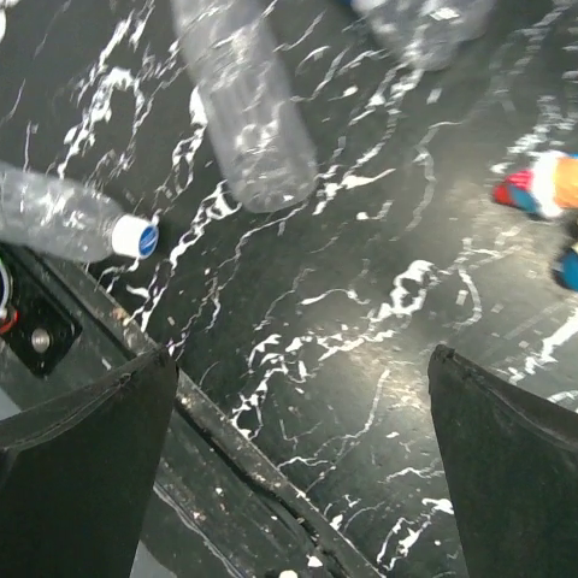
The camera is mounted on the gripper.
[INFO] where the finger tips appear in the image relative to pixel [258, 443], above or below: above
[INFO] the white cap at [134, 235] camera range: 35.8 cm
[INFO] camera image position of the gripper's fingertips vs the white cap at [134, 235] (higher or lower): lower
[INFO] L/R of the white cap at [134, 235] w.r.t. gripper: left
